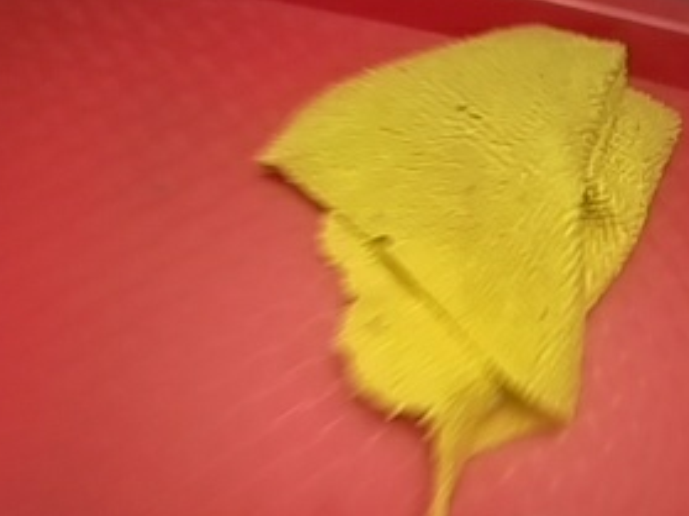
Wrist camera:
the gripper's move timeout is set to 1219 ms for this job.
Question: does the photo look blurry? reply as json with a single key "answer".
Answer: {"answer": "yes"}

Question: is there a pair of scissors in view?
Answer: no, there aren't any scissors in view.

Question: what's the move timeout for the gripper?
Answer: the move timeout is 1219 ms.

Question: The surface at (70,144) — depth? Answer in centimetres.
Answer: Around 21.5 cm.

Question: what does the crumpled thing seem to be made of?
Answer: it seems to be made of a soft, fuzzy fabric like microfiber.

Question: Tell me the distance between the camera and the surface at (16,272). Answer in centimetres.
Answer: Around 20.7 cm.

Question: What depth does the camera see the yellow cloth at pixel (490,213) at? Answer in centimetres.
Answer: Around 19.2 cm.

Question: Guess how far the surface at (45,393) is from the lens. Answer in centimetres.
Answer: Around 19.9 cm.

